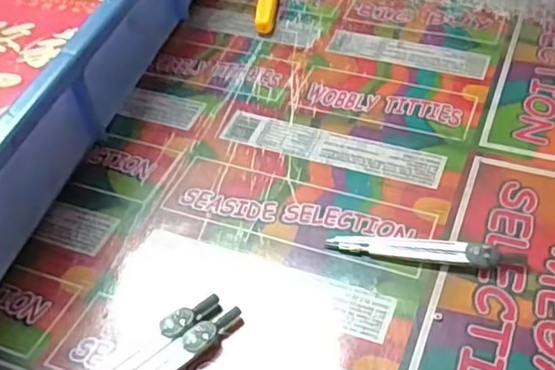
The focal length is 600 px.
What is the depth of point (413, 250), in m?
0.341
